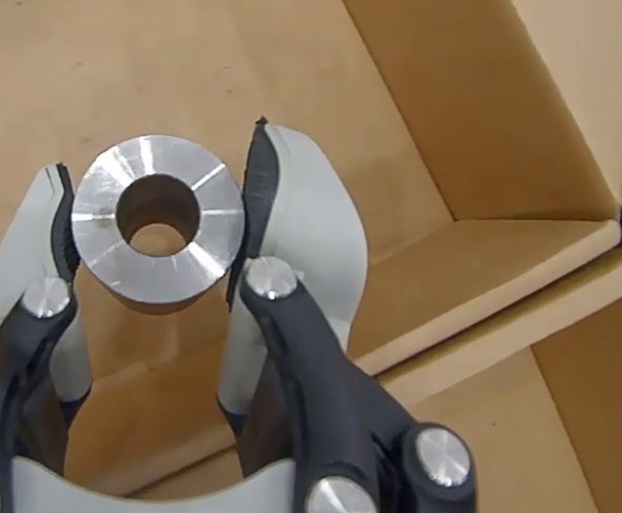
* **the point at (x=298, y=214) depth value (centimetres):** 10.5
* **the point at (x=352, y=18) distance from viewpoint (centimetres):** 19.4
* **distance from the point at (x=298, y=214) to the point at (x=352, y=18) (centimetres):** 12.4
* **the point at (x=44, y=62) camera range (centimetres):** 16.2
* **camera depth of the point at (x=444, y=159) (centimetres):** 19.5
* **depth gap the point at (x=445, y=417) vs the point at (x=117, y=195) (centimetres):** 10.7
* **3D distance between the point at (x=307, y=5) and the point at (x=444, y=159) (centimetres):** 7.8
